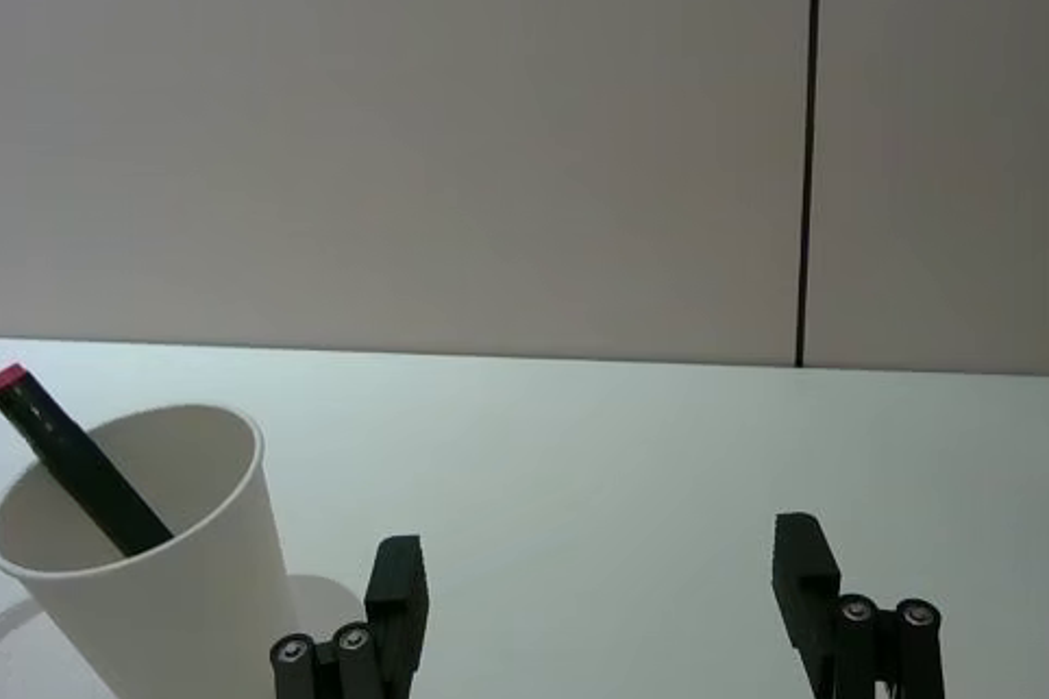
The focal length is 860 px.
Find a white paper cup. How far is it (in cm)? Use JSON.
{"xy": [144, 595], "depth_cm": 27.2}
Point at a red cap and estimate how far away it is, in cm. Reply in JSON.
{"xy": [7, 377], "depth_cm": 29.7}
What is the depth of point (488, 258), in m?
0.509
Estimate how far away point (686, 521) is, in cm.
41.6
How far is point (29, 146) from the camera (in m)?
0.524
